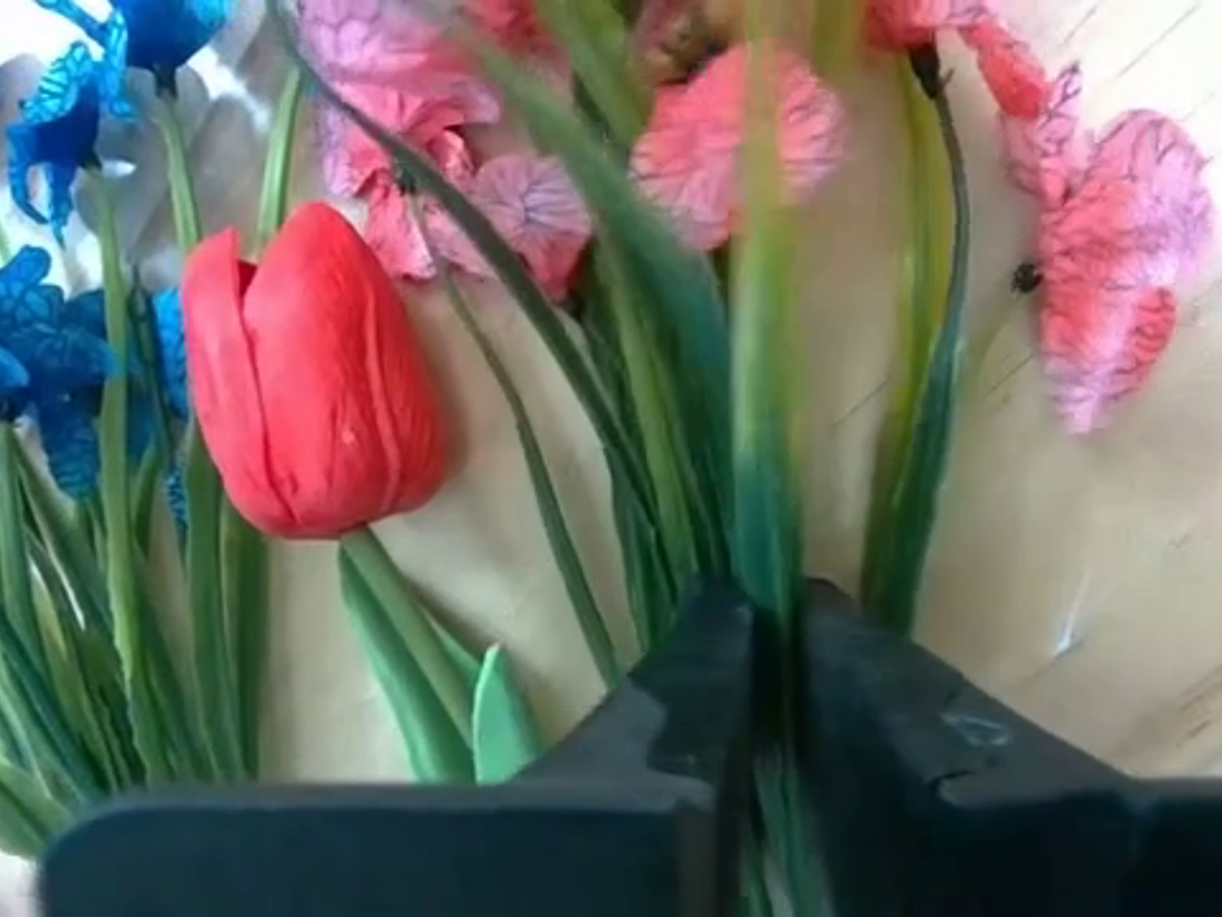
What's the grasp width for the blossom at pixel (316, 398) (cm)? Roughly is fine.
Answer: My estimate is 3 cm.
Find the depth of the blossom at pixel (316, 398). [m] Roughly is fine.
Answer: Close to 0.10 m.
